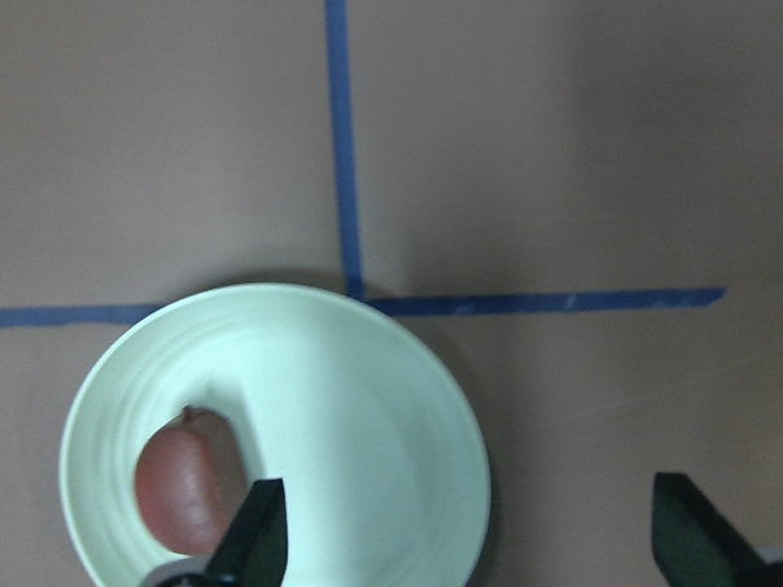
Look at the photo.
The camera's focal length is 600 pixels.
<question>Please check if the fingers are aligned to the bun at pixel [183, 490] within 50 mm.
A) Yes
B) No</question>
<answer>B</answer>
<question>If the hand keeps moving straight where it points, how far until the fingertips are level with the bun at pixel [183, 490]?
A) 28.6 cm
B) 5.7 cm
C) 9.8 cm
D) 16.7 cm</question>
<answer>C</answer>
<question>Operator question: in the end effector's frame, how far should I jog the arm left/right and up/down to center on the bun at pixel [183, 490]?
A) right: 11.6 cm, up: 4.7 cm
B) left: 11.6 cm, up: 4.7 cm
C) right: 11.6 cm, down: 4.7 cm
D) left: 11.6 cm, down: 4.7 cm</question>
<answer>D</answer>
